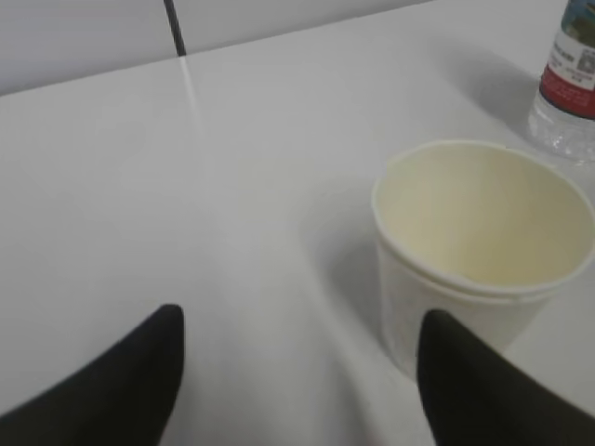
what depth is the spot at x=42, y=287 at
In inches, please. 9.5
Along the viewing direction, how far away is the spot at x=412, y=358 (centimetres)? 19.3
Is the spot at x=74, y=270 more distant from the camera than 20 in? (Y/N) N
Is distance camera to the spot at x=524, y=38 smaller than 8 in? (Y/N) N
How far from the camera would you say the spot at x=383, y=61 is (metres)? 0.418
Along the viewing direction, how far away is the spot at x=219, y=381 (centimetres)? 19.8
